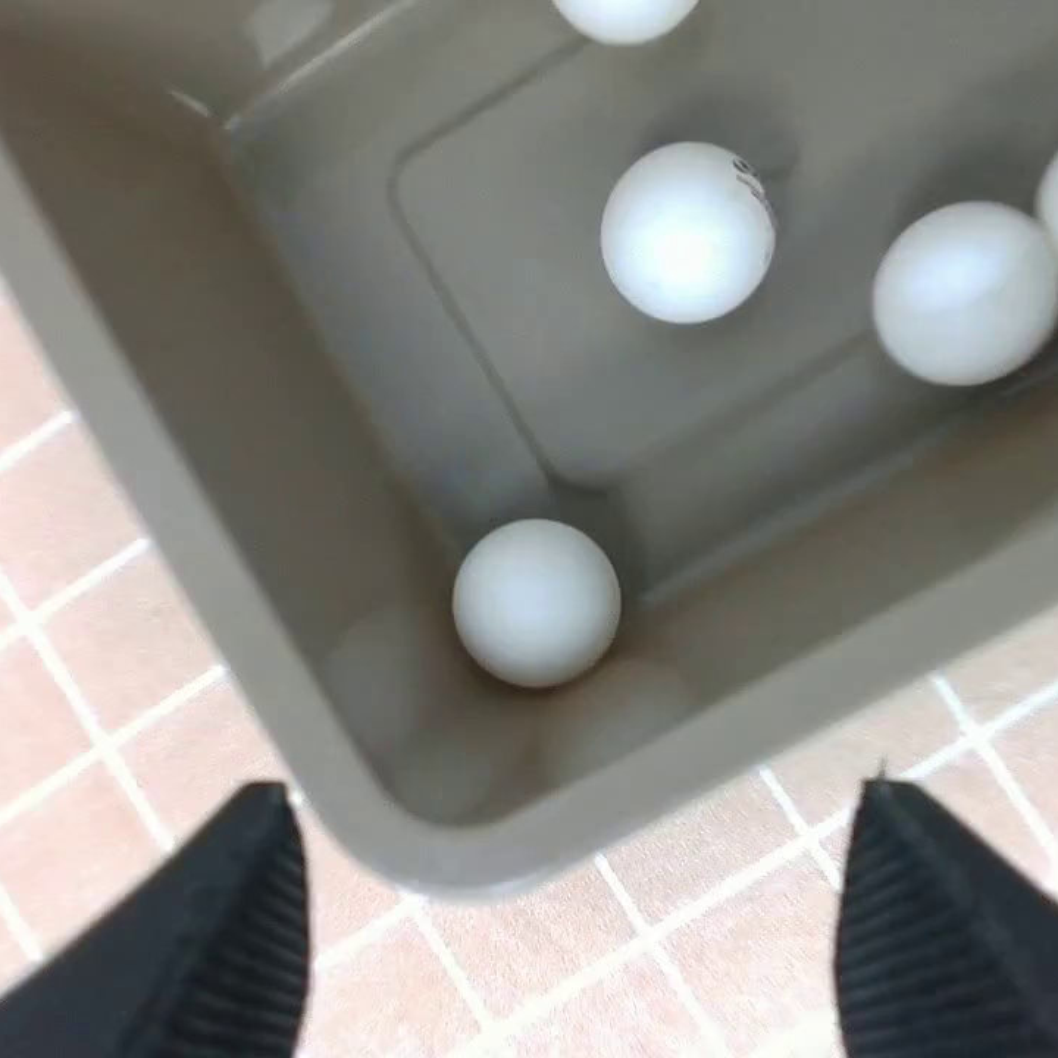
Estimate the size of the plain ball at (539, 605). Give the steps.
Real size: about 3.9 cm
Edges: (477, 543), (596, 662)
Size in pixels = sqrt((596 - 477)^2 + (662 - 543)^2) = 168 px
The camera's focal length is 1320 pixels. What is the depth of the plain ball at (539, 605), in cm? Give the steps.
Depth = focal length * real size / size in pixels = 1320 * 3.9 / 168 = 30.6 cm
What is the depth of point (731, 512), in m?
0.324
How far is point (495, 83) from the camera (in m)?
0.328
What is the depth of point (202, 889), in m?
0.093
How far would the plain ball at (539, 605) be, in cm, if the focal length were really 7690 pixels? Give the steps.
Depth = focal length * real size / size in pixels = 7690 * 3.9 / 168 = 178.5 cm
